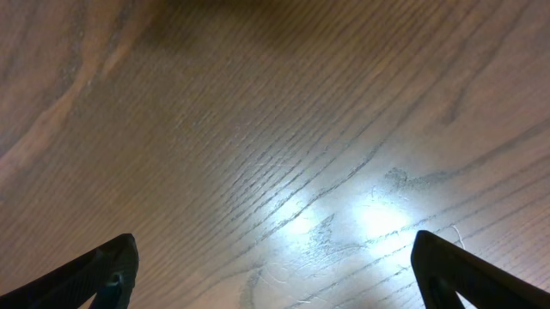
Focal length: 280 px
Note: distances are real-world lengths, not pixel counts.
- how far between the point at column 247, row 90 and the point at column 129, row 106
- Somewhere around 0.082 m.
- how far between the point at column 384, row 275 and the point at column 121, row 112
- Somewhere around 0.233 m.
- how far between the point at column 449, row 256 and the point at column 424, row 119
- Somewhere around 0.128 m.
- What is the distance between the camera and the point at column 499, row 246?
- 0.208 m or so.
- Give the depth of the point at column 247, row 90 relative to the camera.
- The depth is 0.183 m.
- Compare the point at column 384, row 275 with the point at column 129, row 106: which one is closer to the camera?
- The nearer one is the point at column 129, row 106.
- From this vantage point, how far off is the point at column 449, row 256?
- Its depth is about 0.077 m.
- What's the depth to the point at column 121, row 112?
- It's about 0.192 m away.
